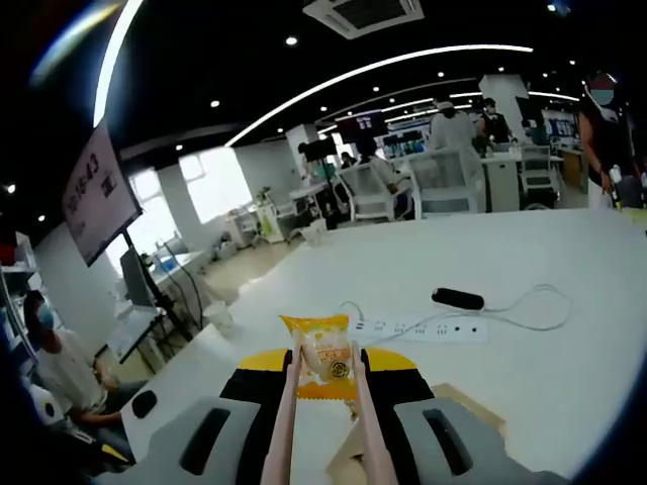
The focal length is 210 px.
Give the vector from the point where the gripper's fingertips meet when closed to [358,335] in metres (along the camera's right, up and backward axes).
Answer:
(0.052, -0.119, -0.280)

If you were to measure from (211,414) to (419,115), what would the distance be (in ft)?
22.404

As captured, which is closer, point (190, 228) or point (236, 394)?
point (236, 394)

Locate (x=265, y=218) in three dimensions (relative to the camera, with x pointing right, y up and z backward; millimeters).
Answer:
(-1163, 592, -3896)

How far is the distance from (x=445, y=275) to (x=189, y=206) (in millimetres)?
4994

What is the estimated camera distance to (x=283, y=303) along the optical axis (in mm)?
614

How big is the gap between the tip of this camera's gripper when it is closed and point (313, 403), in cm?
25.8

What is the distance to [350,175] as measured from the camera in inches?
75.34

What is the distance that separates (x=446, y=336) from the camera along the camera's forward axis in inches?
12.60

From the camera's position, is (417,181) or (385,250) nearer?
(385,250)

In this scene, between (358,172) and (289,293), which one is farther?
(358,172)

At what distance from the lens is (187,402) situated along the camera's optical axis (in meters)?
0.317

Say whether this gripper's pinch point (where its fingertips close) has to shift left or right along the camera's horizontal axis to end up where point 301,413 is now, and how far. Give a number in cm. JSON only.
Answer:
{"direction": "left", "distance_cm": 5.3}

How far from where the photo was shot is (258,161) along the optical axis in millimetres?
5555

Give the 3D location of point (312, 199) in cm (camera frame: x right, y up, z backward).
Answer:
(-27.3, 97.7, -405.0)

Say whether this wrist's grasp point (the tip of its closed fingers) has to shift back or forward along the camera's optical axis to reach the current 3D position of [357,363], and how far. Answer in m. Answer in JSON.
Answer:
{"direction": "back", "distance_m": 0.033}

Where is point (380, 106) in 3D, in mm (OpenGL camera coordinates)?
(1563, 4196, -5091)

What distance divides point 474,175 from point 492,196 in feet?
3.676

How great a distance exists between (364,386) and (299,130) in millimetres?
6713

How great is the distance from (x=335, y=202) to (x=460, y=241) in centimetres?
374.8

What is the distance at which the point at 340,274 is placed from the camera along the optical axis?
66.8 centimetres

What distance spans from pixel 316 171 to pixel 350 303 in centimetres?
384.6

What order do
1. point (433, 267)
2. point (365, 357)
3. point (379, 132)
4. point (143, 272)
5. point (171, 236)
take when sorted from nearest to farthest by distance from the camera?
point (365, 357) → point (433, 267) → point (143, 272) → point (379, 132) → point (171, 236)

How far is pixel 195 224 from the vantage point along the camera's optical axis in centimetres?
412.5

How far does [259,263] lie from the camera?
11.007 ft

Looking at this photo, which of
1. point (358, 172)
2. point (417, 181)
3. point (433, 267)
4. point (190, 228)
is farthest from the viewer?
point (190, 228)

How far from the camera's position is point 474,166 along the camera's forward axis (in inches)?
51.67
